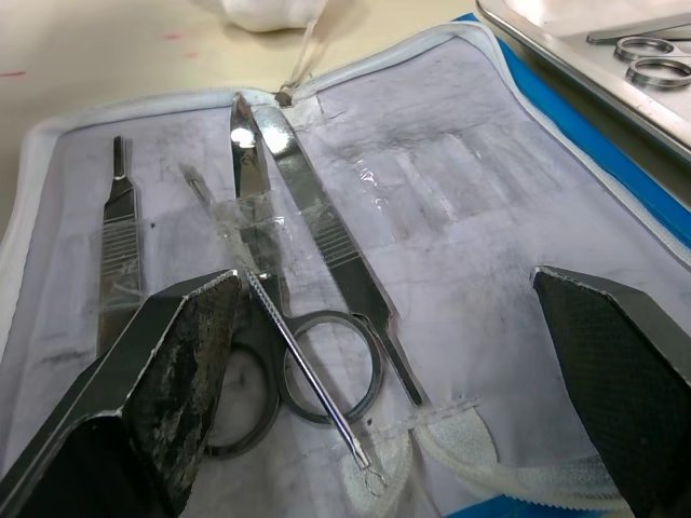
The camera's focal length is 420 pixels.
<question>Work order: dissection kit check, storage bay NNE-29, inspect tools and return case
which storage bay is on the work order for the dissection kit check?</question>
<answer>The storage bay on the work order is NNE-29.</answer>
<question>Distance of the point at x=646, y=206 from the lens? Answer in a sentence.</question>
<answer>The camera sees the point at x=646, y=206 at a depth of 11.5 centimeters.</answer>
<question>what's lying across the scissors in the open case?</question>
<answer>A thin metal rod with a small hooked wire end is lying across the scissors.</answer>
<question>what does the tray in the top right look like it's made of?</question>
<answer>shiny metal, probably steel</answer>
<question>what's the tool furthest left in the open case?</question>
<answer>a scalpel handle with no blade</answer>
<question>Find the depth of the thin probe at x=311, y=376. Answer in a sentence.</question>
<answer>The image puts the thin probe at x=311, y=376 at a depth of 9.0 centimeters.</answer>
